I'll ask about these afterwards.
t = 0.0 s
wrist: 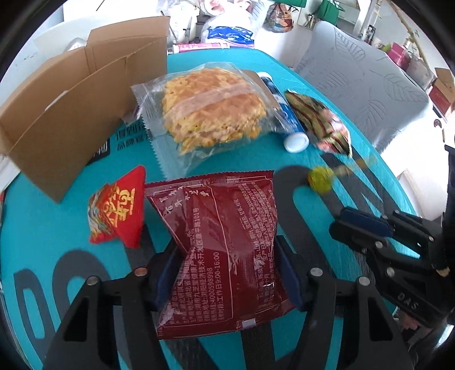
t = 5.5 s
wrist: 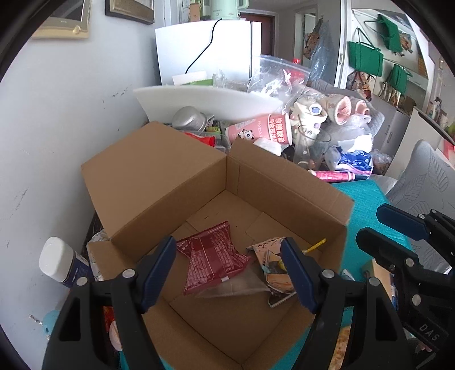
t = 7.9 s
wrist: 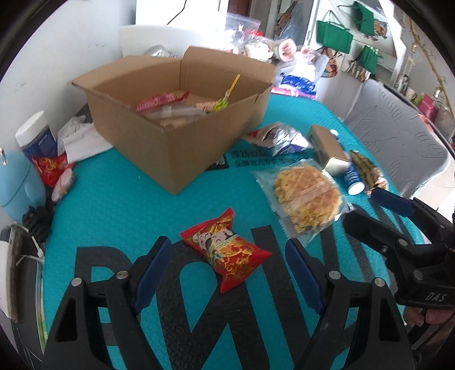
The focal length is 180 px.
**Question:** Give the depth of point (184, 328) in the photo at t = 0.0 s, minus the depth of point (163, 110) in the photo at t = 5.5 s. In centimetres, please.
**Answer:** -35.3 cm

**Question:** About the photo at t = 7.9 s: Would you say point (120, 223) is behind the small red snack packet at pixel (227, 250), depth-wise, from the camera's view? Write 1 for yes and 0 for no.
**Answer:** 1

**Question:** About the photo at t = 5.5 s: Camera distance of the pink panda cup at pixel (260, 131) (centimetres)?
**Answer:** 42.2 cm

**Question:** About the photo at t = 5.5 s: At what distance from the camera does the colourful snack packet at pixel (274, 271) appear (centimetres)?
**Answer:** 22.7 cm

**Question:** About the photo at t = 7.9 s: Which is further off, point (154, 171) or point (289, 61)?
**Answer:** point (289, 61)

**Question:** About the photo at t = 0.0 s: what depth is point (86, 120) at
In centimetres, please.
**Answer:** 11.9 cm

